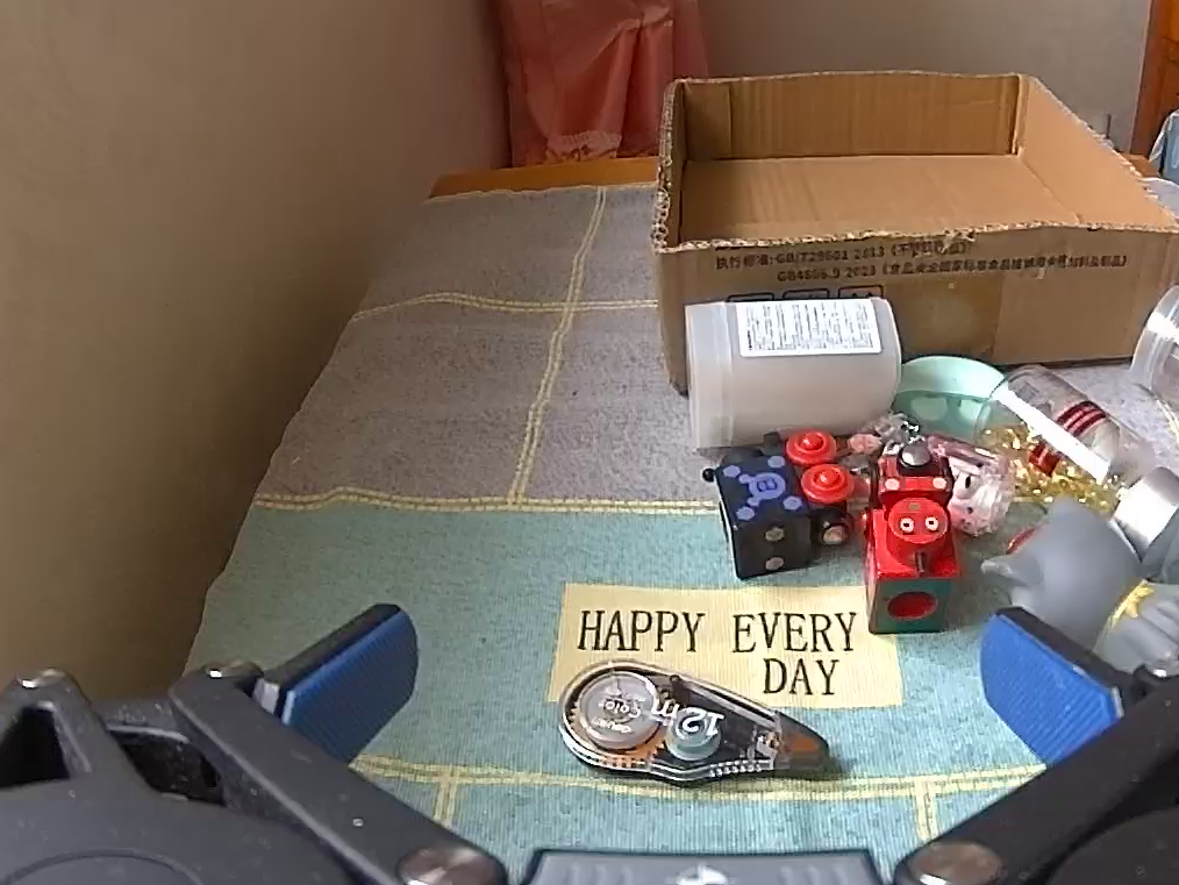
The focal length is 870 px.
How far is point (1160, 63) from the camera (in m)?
1.04
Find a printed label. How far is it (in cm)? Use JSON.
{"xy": [791, 648], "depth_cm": 29.4}
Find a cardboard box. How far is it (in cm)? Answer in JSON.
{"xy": [958, 197], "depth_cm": 52.4}
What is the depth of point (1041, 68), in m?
1.22
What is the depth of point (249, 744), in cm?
7.6
